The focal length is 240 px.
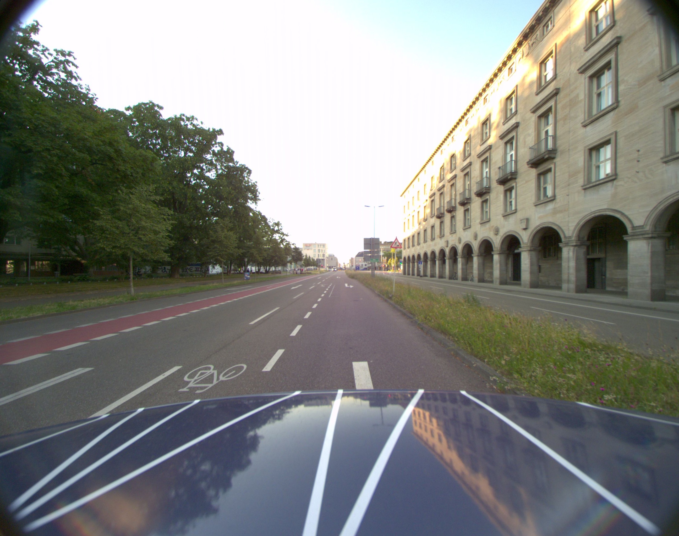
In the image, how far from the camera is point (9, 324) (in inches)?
308

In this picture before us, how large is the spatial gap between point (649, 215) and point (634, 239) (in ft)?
3.92

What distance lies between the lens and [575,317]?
28.1 feet

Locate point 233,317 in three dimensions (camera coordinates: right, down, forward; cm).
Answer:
(-384, 169, 854)

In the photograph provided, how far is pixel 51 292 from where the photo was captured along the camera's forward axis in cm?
1454

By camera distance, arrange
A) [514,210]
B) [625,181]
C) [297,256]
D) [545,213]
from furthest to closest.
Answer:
[297,256] → [514,210] → [545,213] → [625,181]

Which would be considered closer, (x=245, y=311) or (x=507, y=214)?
(x=245, y=311)

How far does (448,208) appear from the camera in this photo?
105 ft

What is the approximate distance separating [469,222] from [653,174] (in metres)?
17.6

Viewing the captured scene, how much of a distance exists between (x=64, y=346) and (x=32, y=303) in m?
11.1

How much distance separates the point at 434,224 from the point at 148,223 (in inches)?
1430

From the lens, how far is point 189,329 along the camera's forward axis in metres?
6.93

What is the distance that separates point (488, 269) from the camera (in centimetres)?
2985

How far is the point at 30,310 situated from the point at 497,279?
101ft

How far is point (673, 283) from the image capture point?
42.9 feet

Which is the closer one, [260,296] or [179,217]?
[260,296]

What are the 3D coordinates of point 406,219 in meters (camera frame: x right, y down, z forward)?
(15.46, -12.17, 56.29)

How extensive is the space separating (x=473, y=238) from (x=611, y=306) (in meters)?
16.6

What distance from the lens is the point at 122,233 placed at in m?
13.5

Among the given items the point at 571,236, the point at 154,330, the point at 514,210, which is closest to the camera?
the point at 154,330

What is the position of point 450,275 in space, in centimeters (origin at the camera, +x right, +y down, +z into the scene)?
(1529, 71, 3324)

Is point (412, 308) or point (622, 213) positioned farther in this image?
point (622, 213)

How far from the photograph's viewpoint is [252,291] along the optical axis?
18091 mm
